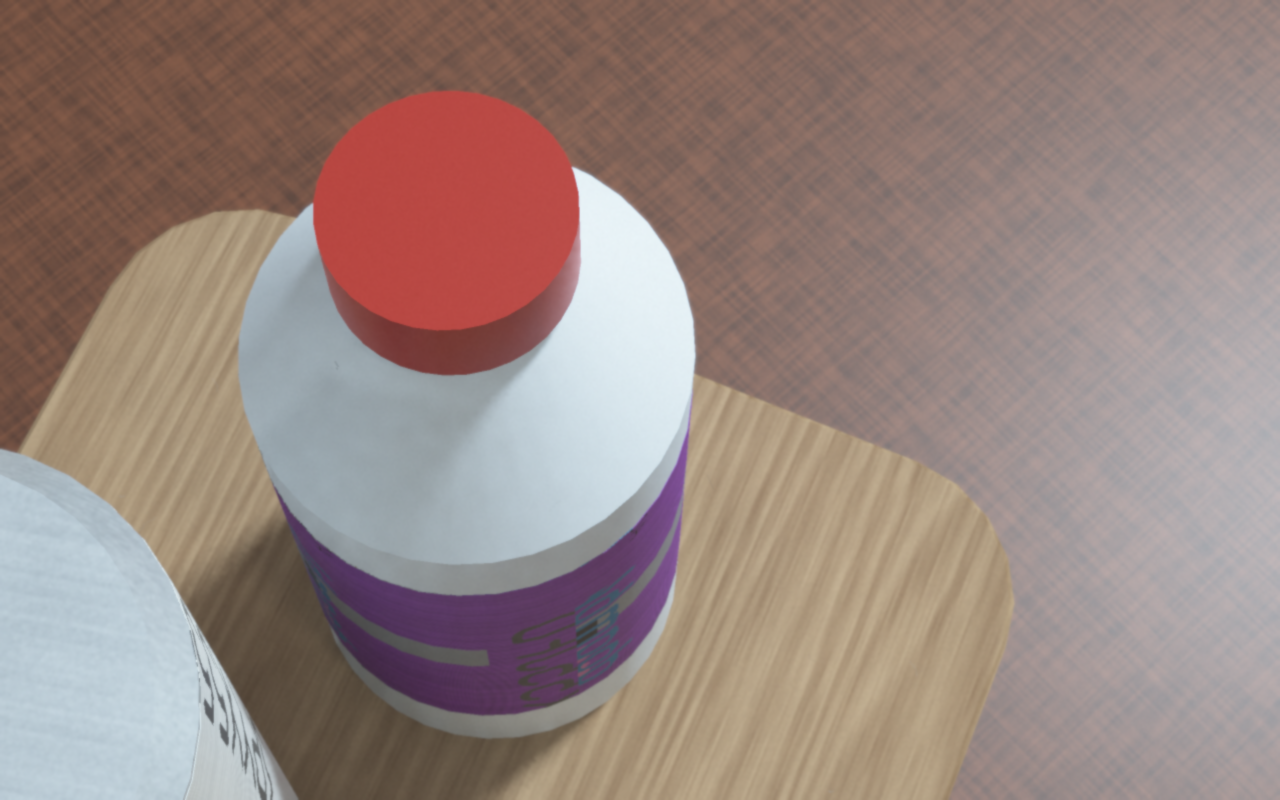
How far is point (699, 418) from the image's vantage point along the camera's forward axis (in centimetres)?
39.1

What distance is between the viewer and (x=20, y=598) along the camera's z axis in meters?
0.251

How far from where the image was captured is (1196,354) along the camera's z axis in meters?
0.560

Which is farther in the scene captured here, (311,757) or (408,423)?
(311,757)

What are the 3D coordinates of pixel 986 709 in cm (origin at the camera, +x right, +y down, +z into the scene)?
(7.9, 7.0, 52.7)

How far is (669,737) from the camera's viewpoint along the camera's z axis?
0.371 m

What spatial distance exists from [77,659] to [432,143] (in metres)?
0.069

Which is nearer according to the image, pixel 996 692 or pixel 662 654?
pixel 662 654

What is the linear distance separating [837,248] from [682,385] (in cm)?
28.1

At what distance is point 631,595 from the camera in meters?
0.330

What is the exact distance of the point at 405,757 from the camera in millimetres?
369

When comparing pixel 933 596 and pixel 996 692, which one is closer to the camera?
pixel 933 596

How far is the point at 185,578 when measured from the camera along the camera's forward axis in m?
0.380

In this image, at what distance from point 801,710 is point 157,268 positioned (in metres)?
0.134

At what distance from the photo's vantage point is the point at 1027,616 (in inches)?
21.07

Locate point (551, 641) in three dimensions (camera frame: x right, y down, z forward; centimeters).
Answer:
(-1.2, 3.4, 32.5)
